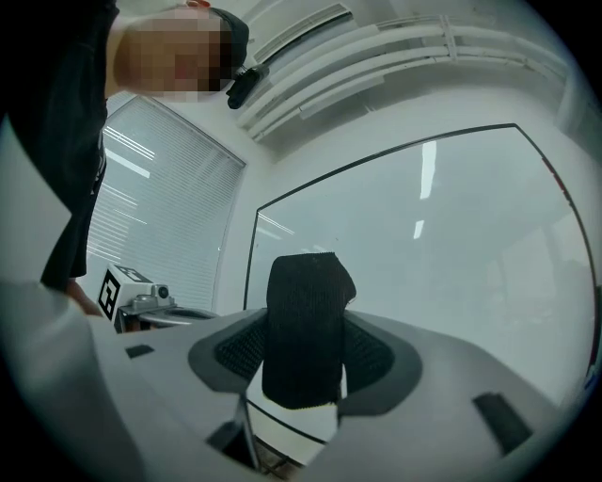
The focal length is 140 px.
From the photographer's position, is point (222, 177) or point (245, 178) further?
point (245, 178)

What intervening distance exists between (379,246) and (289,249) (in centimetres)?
29.9

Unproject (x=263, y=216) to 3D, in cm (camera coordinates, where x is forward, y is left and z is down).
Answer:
(67.6, 18.9, -11.0)

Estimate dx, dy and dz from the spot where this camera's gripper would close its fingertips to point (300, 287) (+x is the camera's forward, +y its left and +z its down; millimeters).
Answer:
(-6, -6, -18)

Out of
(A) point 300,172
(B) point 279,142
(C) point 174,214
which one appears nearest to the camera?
(C) point 174,214

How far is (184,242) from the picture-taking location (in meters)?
0.701

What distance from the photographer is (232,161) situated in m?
1.066

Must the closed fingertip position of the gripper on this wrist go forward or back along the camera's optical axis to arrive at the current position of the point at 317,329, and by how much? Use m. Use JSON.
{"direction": "back", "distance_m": 0.024}

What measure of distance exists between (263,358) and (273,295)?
45 mm

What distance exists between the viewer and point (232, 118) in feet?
3.573

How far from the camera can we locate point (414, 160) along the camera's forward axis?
325 millimetres

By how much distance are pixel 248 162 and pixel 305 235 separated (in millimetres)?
1124

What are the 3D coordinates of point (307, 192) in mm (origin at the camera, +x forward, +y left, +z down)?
(547, -18, -186)

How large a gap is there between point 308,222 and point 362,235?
19.4 centimetres

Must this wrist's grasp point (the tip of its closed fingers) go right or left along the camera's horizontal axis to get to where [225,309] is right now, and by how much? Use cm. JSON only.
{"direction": "left", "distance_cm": 48.4}

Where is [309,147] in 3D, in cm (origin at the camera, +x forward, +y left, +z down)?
(120.1, -7.0, -86.7)

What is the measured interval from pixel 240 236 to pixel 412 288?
40.57 inches

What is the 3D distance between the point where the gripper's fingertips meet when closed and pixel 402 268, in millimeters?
290

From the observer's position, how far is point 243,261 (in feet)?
3.198

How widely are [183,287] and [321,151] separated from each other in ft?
4.534

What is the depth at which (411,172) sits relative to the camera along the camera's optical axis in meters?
0.324

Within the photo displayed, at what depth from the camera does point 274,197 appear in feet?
4.037

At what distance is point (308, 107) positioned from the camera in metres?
1.033

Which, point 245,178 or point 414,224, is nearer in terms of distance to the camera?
point 414,224

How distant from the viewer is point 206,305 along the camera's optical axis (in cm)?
71.4

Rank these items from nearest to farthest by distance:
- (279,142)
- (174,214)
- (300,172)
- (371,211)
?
(371,211) < (174,214) < (300,172) < (279,142)

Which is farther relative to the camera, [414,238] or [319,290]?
[414,238]
